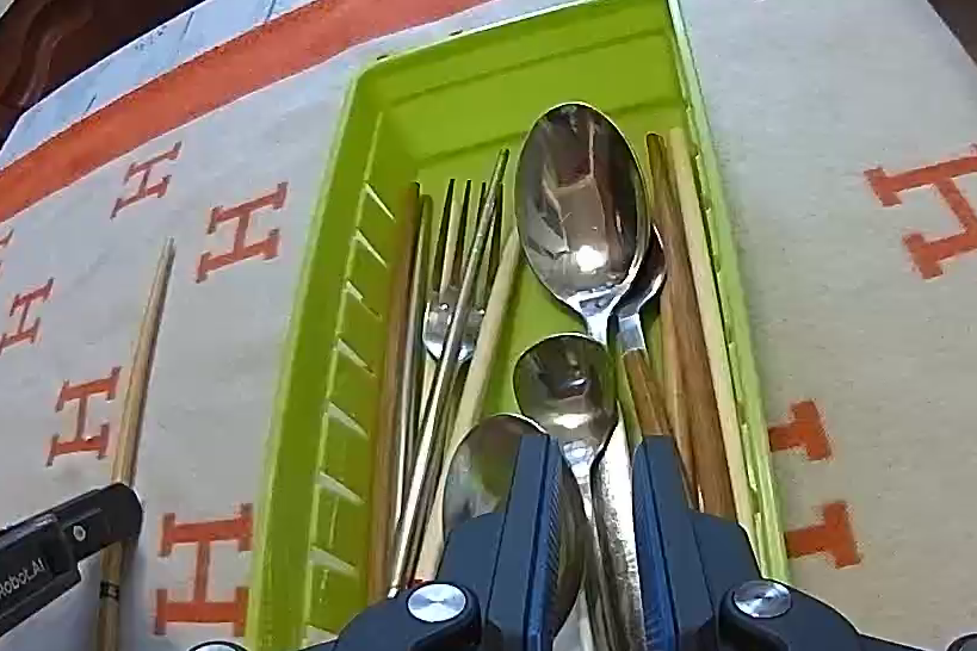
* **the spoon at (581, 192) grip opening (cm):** 3.7
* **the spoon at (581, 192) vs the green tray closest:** spoon
